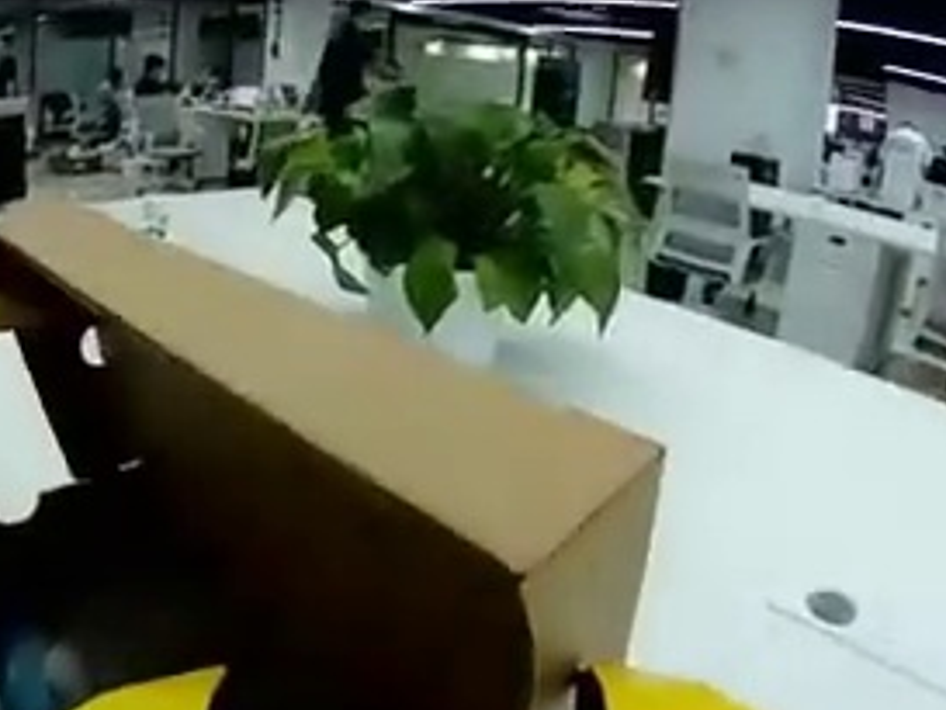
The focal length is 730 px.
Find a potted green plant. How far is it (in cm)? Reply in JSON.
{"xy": [473, 206], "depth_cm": 63.4}
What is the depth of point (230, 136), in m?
5.707
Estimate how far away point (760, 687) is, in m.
0.358
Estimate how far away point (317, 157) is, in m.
0.680
